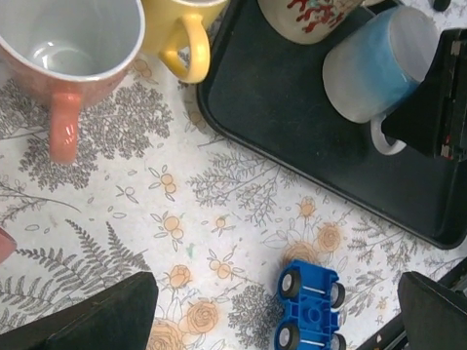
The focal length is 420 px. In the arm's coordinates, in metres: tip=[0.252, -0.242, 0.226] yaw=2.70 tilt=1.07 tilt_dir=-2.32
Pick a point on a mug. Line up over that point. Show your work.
Mug: at (66, 28)
Going straight down, the gripper lands at: (150, 272)
Gap right in the picture ≈ -0.072 m
Gap up in the picture ≈ 0.173 m
Picture right, in the arm's axes = (cos(yaw), sin(yaw)) = (cos(2.70), sin(2.70)) = (-0.904, 0.427)
Picture up, in the arm's axes = (-sin(yaw), cos(yaw)) = (-0.427, -0.904)
Move = gap right * picture right + gap up * picture up = -0.072 * (-0.904, 0.427) + 0.173 * (-0.427, -0.904) = (-0.009, -0.187) m
Goal = tip + move = (0.252, -0.242) + (-0.009, -0.187) = (0.243, -0.429) m
Length of the move = sqrt((-0.009)^2 + (-0.187)^2) = 0.187 m
Lined up before moving (within 0.02 m)? 0.187 >= 0.02, so no
